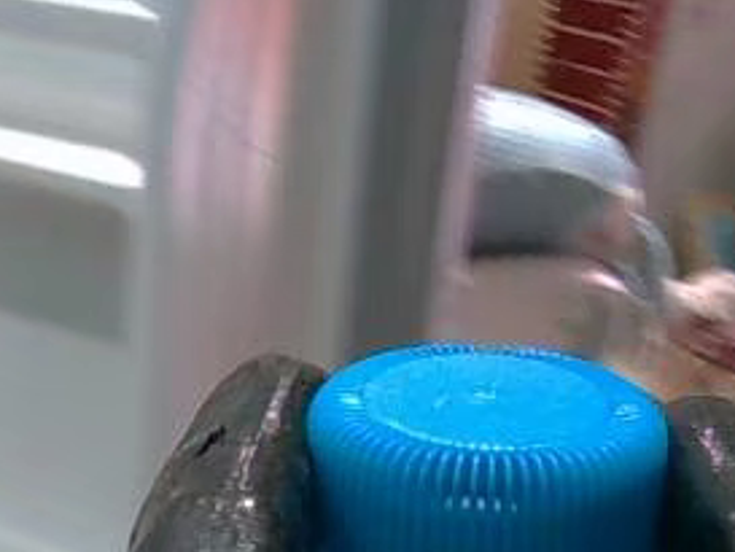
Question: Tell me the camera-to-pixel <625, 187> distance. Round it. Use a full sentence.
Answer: Pixel <625, 187> appears at a camera distance of 74 cm.

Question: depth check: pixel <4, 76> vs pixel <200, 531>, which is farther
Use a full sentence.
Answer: Between pixel <4, 76> and pixel <200, 531>, the object deeper in the scene is pixel <4, 76>.

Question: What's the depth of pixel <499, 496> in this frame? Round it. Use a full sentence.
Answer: The distance between the lens and pixel <499, 496> is 7 cm.

